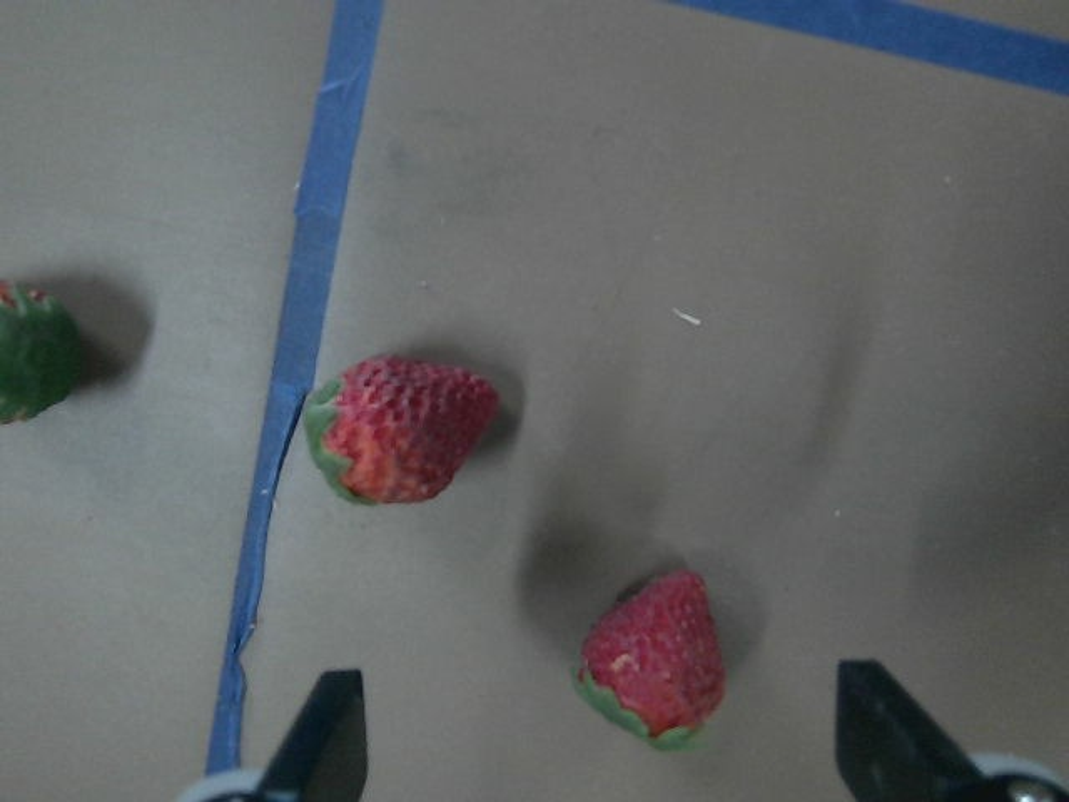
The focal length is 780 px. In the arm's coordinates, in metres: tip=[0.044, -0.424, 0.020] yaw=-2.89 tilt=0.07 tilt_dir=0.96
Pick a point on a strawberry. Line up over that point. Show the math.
Strawberry: at (395, 425)
Spot straight below the gripper: (595, 679)
Offset right in the image ~ -0.038 m
Offset up in the image ~ 0.055 m
Image right, in the arm's axes = (cos(yaw), sin(yaw)) = (cos(-2.89), sin(-2.89)) = (-0.969, -0.249)
Image up, in the arm's axes = (-sin(yaw), cos(yaw)) = (0.249, -0.969)
Move = offset right * image right + offset up * image up = -0.038 * (-0.969, -0.249) + 0.055 * (0.249, -0.969) = (0.051, -0.044) m
Goal = tip + move = (0.044, -0.424) + (0.051, -0.044) = (0.095, -0.468) m
Distance to move = sqrt(0.051**2 + (-0.044)**2) = 0.067 m
Lined up before the move (within 0.02 m)? 0.067 >= 0.02, so no
